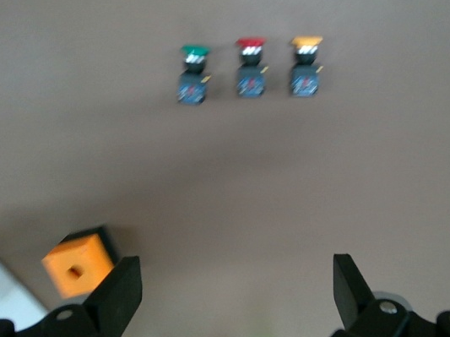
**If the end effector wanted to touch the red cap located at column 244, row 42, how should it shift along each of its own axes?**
left by 1cm, up by 16cm and forward by 30cm

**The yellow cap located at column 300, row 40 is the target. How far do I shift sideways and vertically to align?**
right by 7cm and up by 16cm

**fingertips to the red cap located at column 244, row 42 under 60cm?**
yes

